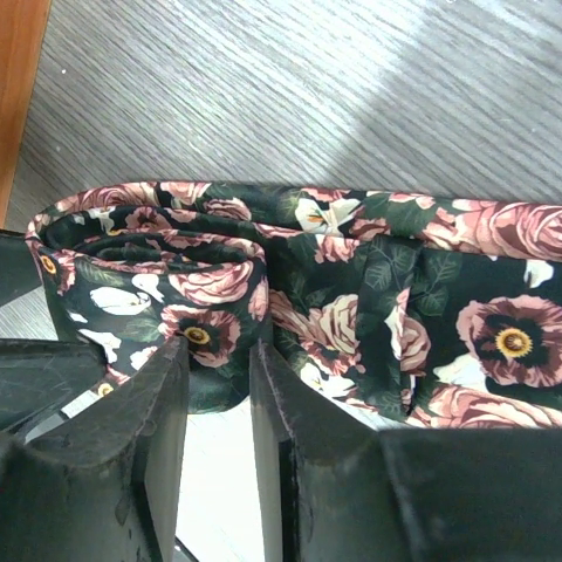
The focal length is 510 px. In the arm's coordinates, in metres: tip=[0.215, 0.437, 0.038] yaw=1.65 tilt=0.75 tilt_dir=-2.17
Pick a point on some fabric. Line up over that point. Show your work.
Fabric: at (459, 313)
Spot straight below the gripper: (217, 348)
Gap right in the picture: about 0.060 m
Gap up in the picture: about 0.024 m
Picture right, in the arm's axes = (cos(yaw), sin(yaw)) = (cos(1.65), sin(1.65)) = (-0.079, 0.997)
Picture up, in the arm's axes = (-sin(yaw), cos(yaw)) = (-0.997, -0.079)
Move = gap right * picture right + gap up * picture up = 0.060 * (-0.079, 0.997) + 0.024 * (-0.997, -0.079) = (-0.029, 0.058) m
Goal = tip + move = (0.215, 0.437) + (-0.029, 0.058) = (0.186, 0.495) m
Length of the move = sqrt((-0.029)^2 + 0.058^2) = 0.065 m
Lined up already (within 0.02 m)? 0.065 >= 0.02, so no
